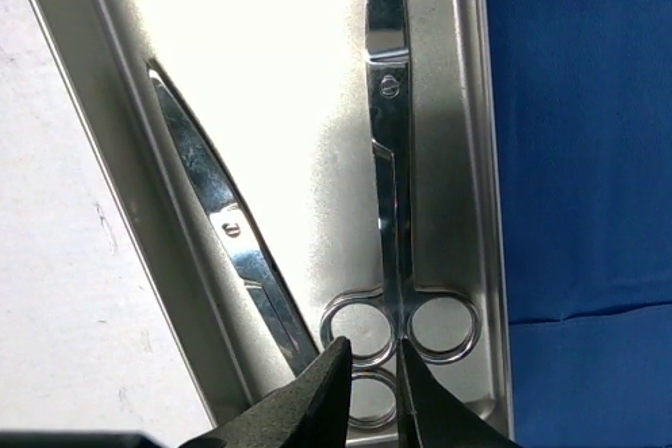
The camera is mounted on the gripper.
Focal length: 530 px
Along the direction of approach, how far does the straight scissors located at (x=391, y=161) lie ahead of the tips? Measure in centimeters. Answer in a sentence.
Measured along the approach axis, the fingertips are short of the straight scissors located at (x=391, y=161) by 3.9 centimeters.

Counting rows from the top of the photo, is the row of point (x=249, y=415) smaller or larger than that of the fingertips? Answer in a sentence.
The row number is larger for point (x=249, y=415).

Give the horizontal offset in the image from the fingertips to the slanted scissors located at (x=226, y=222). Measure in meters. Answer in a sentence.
The sideways correction needed to align the end effector with the slanted scissors located at (x=226, y=222) is 0.043 meters to the left.

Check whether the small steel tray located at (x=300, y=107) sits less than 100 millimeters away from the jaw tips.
yes

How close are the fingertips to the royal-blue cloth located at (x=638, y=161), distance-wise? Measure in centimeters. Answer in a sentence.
The separation between the fingertips and the royal-blue cloth located at (x=638, y=161) measures 9.2 centimeters.

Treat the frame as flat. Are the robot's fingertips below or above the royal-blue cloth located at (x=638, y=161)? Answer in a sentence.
In the frame, the robot's fingertips are below the royal-blue cloth located at (x=638, y=161).

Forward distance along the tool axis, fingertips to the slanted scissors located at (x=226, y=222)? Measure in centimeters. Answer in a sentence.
Counting only the direction the gripper points, the slanted scissors located at (x=226, y=222) is ahead of the jaw tips by 3.1 centimeters.

